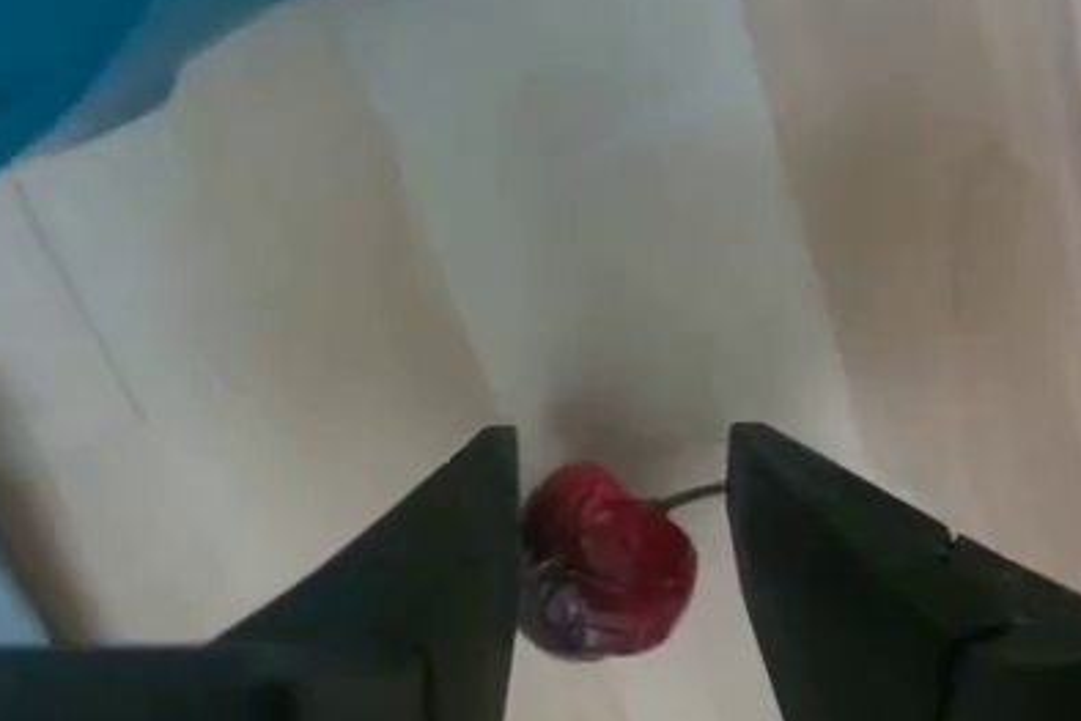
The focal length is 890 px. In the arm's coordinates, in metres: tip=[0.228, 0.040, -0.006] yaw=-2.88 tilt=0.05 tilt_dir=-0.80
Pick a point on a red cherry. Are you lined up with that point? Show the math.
Red cherry: pixel (607, 585)
Spot straight below the gripper: (622, 416)
Error right in the image ≈ -0.003 m
Error up in the image ≈ -0.014 m
Image right, in the arm's axes = (cos(yaw), sin(yaw)) = (cos(-2.88), sin(-2.88)) = (-0.966, -0.259)
Image up, in the arm's axes = (-sin(yaw), cos(yaw)) = (0.259, -0.966)
Move = error right × image right + error up × image up = -0.003 × (-0.966, -0.259) + (-0.014) × (0.259, -0.966) = (-0.001, 0.014) m
New position = tip + move = (0.228, 0.040) + (-0.001, 0.014) = (0.227, 0.054) m
Distance to move = √((-0.001)² + 0.014²) = 0.014 m
Lined up (within 0.02 m)? 0.014 < 0.02, so yes
